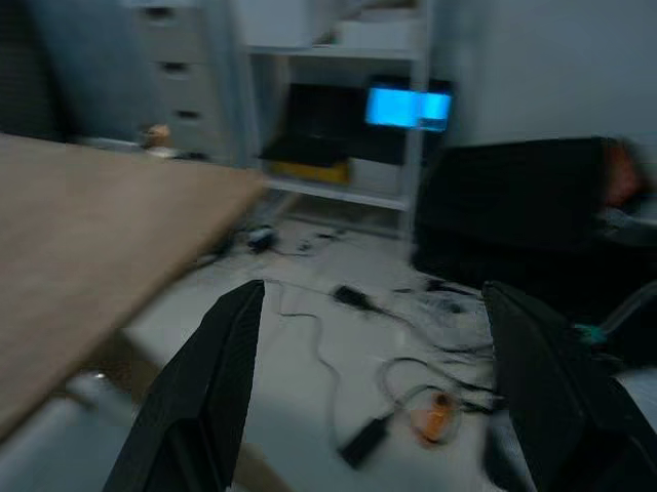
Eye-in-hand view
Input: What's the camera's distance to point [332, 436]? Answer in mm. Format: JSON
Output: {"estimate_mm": 873}
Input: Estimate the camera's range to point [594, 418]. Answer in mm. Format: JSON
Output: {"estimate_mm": 68}
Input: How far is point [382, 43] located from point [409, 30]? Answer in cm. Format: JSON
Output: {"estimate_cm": 7.4}
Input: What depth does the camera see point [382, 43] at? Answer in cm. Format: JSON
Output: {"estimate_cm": 103.9}
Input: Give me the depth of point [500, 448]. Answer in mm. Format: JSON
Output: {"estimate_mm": 818}
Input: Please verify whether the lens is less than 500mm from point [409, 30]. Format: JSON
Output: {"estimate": false}
